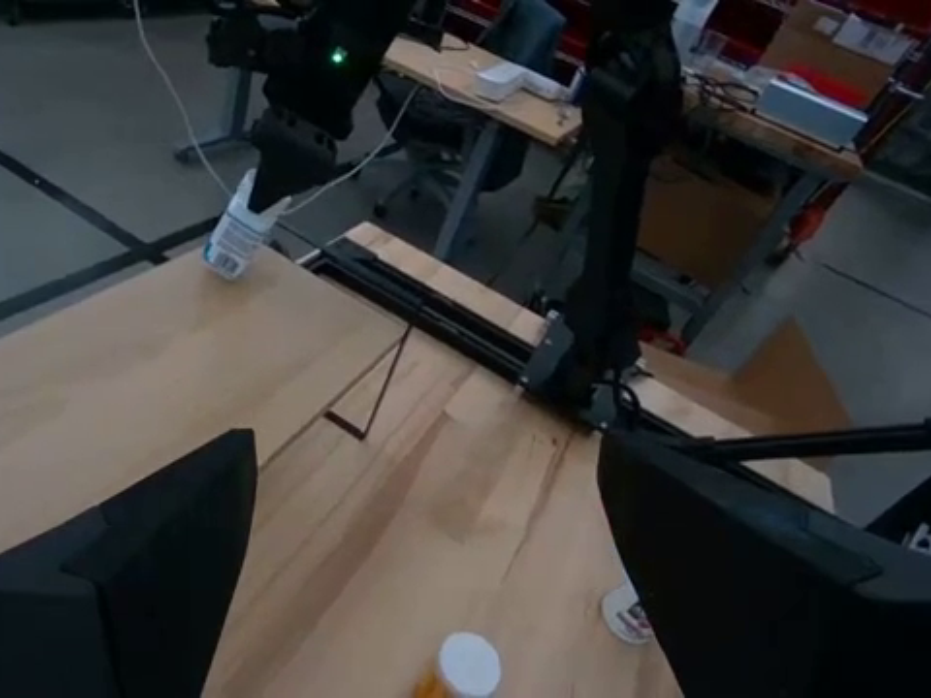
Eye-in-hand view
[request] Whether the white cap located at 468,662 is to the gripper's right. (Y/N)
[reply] Y
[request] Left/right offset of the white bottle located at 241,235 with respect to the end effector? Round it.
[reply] 12 centimeters left
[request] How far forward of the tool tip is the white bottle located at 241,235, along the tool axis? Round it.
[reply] Approx. 41 centimeters
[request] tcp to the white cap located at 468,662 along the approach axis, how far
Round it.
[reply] Approx. 24 centimeters
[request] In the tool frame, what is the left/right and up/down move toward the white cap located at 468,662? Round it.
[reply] 5 centimeters right and 29 centimeters down
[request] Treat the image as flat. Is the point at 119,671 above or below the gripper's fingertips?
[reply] Below
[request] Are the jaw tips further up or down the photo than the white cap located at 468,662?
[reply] Up
